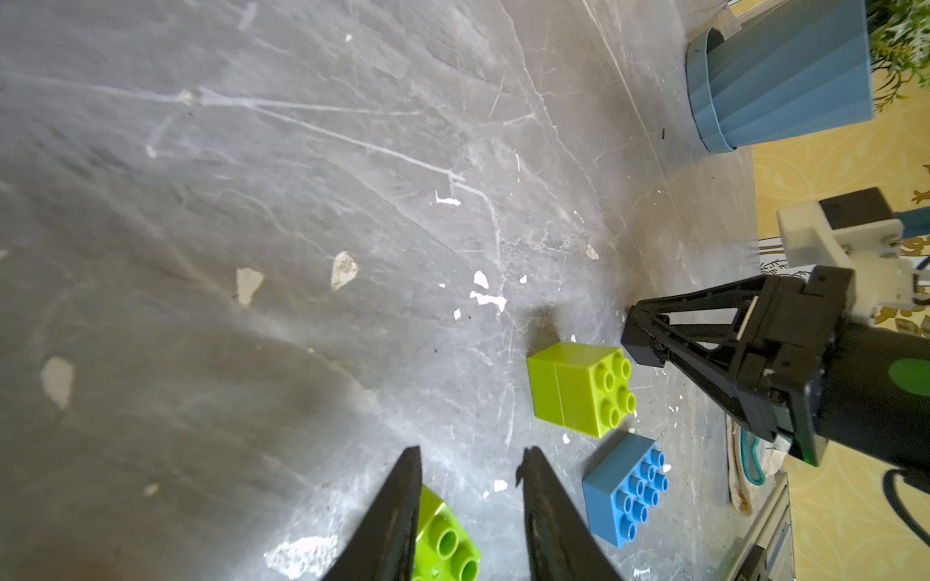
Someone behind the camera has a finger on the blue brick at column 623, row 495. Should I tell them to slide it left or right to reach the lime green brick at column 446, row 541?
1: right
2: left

2: left

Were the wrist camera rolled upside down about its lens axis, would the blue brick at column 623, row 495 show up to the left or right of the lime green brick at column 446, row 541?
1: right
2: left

2: left

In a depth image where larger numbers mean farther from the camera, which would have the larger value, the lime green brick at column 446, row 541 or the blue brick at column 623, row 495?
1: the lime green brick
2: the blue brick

2: the blue brick

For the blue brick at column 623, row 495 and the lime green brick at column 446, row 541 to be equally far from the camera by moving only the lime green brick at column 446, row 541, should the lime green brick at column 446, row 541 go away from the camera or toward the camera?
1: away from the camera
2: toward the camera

1: away from the camera

